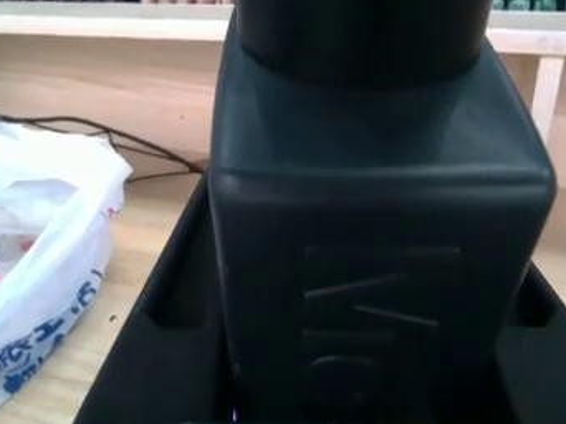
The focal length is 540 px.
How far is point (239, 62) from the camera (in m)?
0.069
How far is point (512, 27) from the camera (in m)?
0.427
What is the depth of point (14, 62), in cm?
66.3
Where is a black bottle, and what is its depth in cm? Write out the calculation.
Position in the image: (381, 176)
Opposite edges: (211, 155), (546, 155)
Size in the image = 546 - 211 = 335 px
Actual size ≈ 3.6 cm
Depth = focal length · actual size / size in the image = 540 · 3.6 / 335 = 5.8 cm
